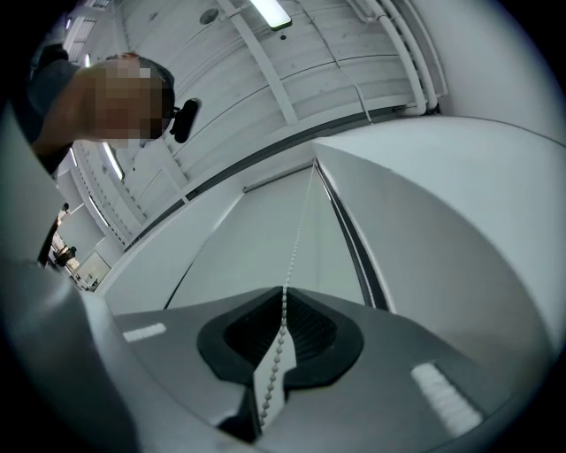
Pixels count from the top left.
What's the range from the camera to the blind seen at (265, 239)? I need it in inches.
Around 19.7 in.
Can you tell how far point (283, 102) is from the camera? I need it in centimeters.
Around 89.4 cm.
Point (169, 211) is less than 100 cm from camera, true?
No.
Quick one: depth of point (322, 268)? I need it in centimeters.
Around 31.1 cm.
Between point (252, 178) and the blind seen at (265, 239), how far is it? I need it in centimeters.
Around 90.6 cm.
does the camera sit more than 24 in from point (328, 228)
No.
